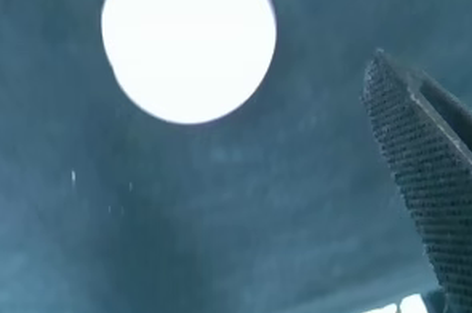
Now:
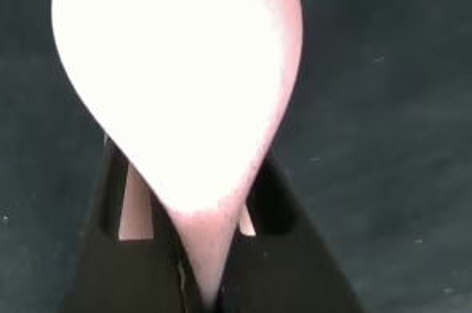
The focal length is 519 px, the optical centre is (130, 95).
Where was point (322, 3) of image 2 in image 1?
[292, 2]
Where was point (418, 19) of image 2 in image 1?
[358, 12]
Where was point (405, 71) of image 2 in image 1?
[355, 50]
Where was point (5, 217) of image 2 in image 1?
[73, 172]
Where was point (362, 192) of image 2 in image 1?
[339, 152]
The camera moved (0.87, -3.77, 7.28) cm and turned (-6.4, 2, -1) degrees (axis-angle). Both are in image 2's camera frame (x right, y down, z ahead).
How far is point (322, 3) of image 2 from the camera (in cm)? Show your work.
Same point in image 1: (292, 2)
Lens distortion: small
Without the rotation = (292, 2) rotated by (6.4, -2, 1) degrees = (278, -55)
Disparity in y = -55 - 3 = -58 px
Pixels from centre = -55 - 95 = -150 px
Depth = (focal length * move down - pixels from centre * move ahead) / disparity = (519 * (-3.77) - (-150) * 7.28) / (-58) = (-1956.63 - (-1092)) / (-58) = -864.63 / (-58) = 14.9 cm
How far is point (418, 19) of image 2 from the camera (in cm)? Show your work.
Same point in image 1: (358, 12)
Lens distortion: small
Without the rotation = (358, 12) rotated by (6.4, -2, 1) degrees = (344, -43)
Disparity in x = 344 - 418 = -74 px
Pixels from centre = 344 - 130 = 214 px
Depth = (focal length * move right - pixels from centre * move ahead) / disparity = (519 * 0.87 - 214 * 7.28) / (-74) = (451.53 - 1557.92) / (-74) = -1106.39 / (-74) = 15.0 cm
